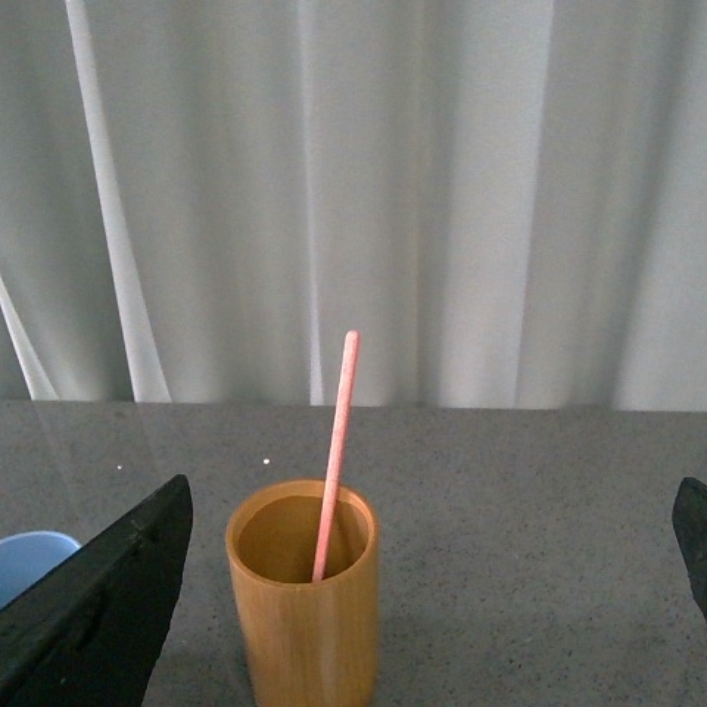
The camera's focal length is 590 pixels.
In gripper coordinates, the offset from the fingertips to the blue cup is 9.0 inches left, 8.2 inches down and 6.2 inches forward.
